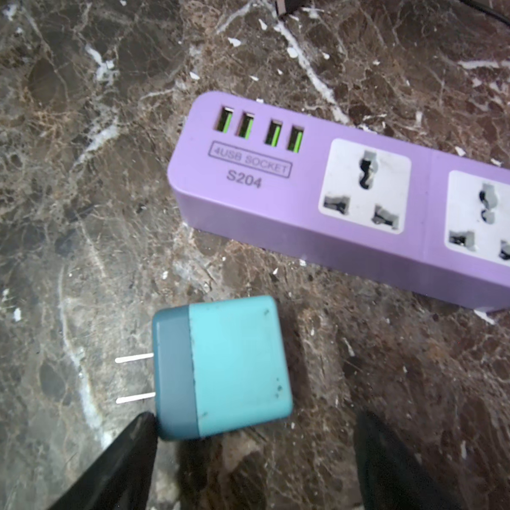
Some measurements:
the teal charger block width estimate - 4.5 cm
